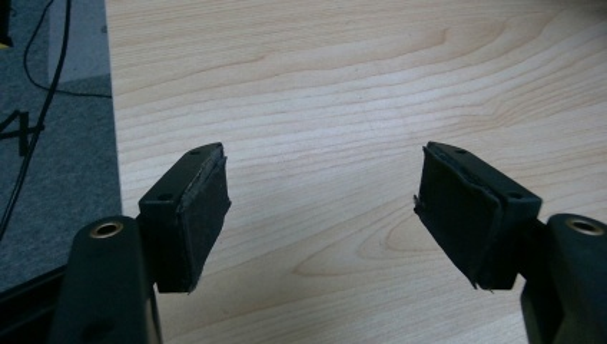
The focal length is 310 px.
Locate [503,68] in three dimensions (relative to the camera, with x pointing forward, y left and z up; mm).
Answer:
(211, -137, 71)

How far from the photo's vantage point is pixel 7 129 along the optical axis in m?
0.864

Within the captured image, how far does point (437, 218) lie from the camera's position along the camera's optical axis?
3.80 inches

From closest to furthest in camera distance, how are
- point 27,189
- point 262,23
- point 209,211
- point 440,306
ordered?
1. point 209,211
2. point 440,306
3. point 262,23
4. point 27,189

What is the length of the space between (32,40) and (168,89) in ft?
3.976

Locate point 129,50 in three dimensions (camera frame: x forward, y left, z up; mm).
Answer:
(188, 106, 74)

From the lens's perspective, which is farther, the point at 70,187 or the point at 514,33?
the point at 70,187

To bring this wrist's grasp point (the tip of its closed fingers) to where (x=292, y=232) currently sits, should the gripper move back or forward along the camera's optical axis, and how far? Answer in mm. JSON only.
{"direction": "forward", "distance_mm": 42}

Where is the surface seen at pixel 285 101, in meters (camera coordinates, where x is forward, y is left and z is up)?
(0.182, 0.011, 0.042)

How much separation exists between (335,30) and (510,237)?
180mm

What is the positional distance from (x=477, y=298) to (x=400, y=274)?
1.49 inches

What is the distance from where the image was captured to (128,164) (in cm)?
15.7

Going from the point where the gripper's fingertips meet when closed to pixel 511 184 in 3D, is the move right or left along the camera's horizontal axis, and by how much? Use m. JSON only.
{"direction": "right", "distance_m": 0.047}

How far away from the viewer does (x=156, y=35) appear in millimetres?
195

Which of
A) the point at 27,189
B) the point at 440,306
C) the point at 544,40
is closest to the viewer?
the point at 440,306

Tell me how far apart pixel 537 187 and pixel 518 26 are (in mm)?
134

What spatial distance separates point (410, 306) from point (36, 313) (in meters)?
0.133

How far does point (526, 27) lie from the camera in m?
0.232

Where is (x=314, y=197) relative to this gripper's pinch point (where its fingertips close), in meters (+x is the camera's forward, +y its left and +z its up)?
(0.051, -0.001, -0.017)

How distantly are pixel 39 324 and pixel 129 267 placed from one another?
22 millimetres

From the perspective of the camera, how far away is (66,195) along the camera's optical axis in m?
0.799

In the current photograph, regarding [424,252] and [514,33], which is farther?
[514,33]

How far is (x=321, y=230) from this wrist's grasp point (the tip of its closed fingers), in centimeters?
5.5

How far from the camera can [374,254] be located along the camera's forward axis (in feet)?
0.489

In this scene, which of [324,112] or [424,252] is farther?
[324,112]

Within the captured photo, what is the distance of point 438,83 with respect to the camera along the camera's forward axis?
200mm

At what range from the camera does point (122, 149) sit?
0.160m
